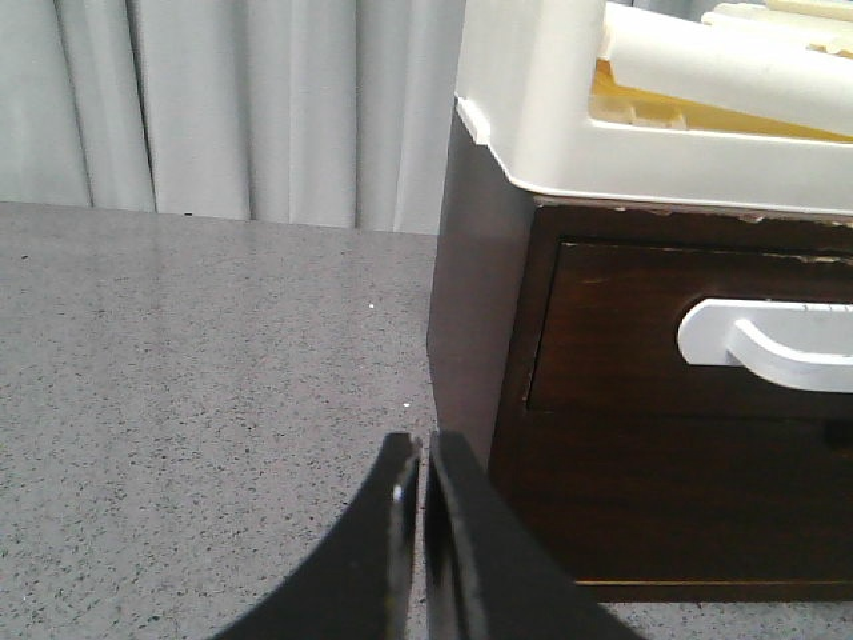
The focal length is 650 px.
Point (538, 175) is 21.8 cm above the floor.
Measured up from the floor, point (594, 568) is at 2.5 cm.
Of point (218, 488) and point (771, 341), point (218, 488) is lower.
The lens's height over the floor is 28.5 cm.
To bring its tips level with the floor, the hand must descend 20.4 cm.
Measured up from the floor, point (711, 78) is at 25.8 cm.
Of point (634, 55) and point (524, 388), point (524, 388) is lower.
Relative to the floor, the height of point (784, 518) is 6.1 cm.
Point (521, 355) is 14.6 cm above the floor.
